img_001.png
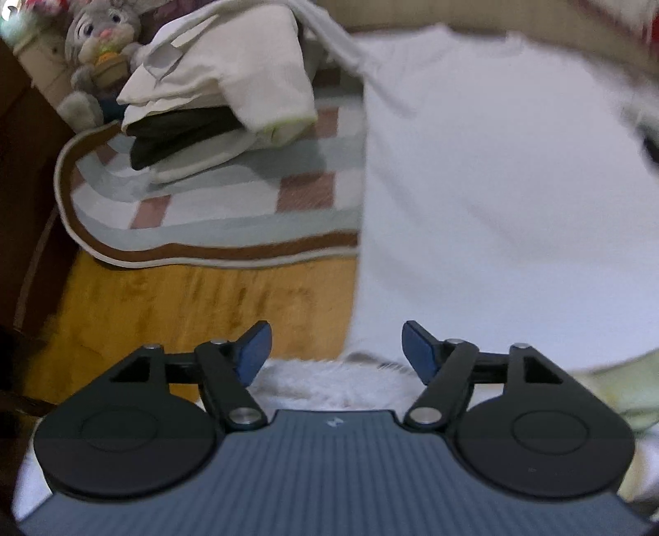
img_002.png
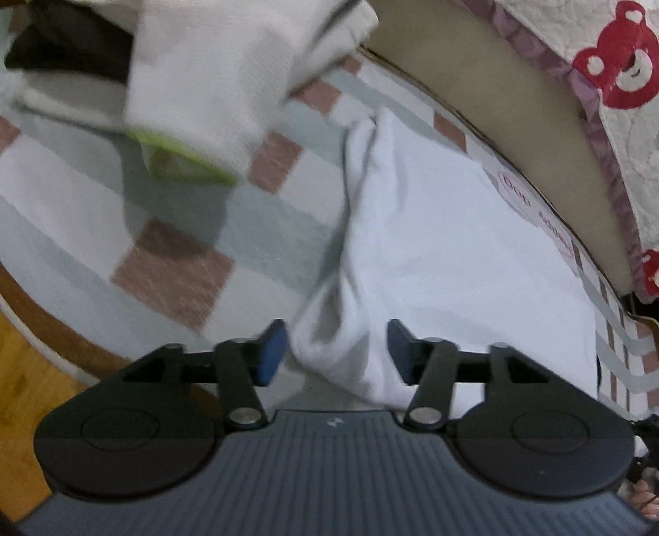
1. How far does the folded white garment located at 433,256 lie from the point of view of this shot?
284 millimeters
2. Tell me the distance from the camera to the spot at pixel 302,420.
61 millimeters
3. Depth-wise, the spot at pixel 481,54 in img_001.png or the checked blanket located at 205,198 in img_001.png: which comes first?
the checked blanket located at 205,198 in img_001.png
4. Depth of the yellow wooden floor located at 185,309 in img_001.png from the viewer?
323 millimeters
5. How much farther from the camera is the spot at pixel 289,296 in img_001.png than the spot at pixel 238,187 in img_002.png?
83 millimeters
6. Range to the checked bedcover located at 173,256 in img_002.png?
184 millimeters
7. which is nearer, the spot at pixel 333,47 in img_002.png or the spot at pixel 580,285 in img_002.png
the spot at pixel 333,47 in img_002.png
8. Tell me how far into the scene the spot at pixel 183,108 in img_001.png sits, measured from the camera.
332 millimeters
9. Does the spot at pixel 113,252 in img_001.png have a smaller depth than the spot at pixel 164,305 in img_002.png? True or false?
false
